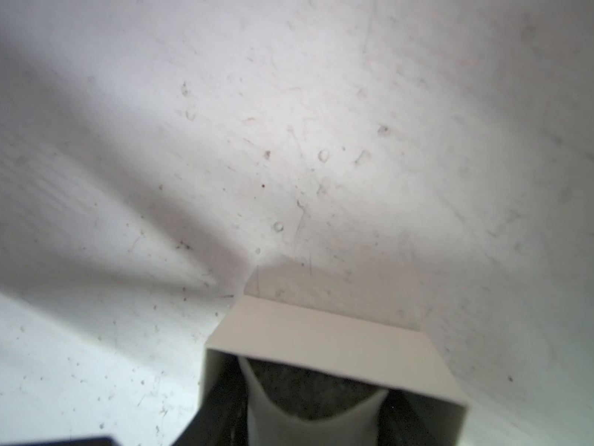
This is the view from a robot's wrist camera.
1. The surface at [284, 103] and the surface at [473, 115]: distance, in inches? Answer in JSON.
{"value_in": 2.4}
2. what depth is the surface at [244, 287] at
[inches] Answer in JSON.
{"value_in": 3.8}
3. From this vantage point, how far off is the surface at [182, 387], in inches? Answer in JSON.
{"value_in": 4.3}
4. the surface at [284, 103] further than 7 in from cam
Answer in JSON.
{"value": false}
